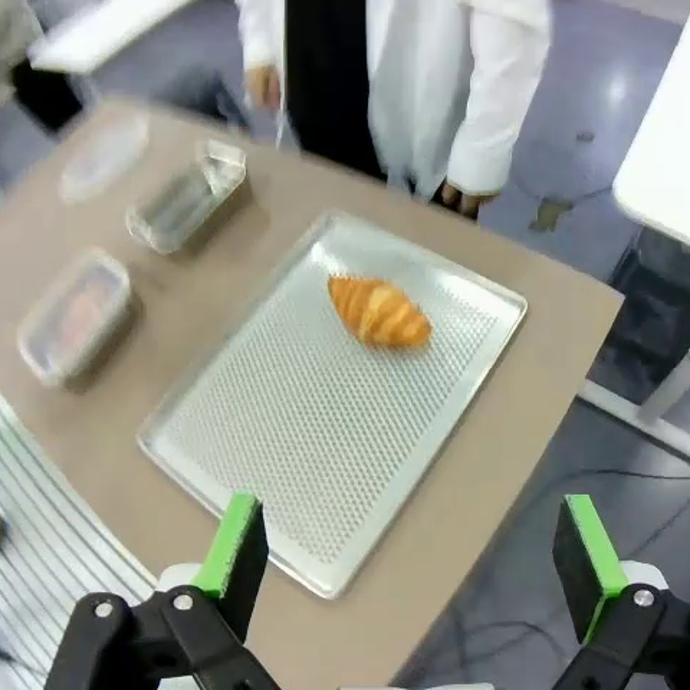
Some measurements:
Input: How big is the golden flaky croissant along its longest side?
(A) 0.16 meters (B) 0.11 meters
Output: B
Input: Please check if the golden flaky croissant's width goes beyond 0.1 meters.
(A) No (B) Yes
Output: A
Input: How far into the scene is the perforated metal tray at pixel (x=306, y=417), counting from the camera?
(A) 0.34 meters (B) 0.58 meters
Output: B
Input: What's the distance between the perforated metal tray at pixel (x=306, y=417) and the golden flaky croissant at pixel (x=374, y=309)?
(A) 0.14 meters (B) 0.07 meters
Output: A
